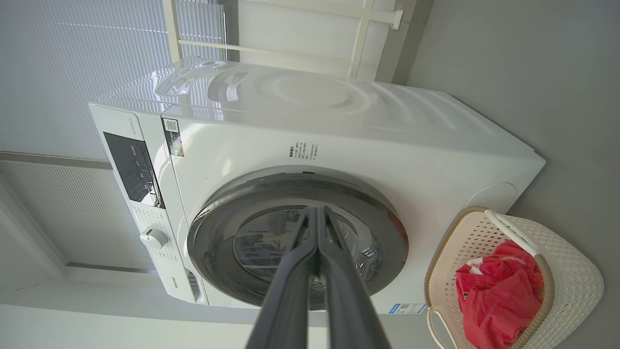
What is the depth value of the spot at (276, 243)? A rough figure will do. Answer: About 56 centimetres.
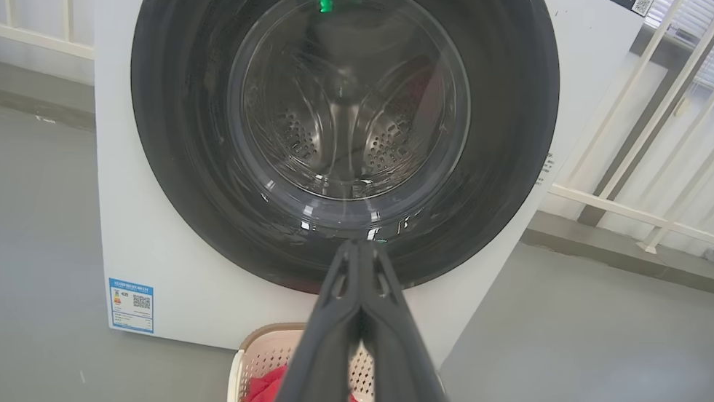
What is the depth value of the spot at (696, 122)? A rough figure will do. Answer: About 129 centimetres.
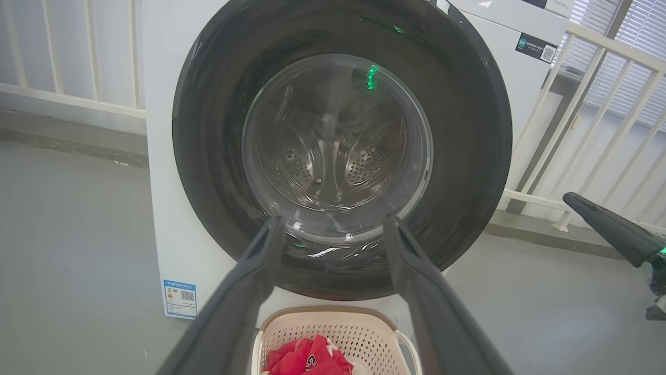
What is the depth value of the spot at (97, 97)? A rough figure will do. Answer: About 105 centimetres.
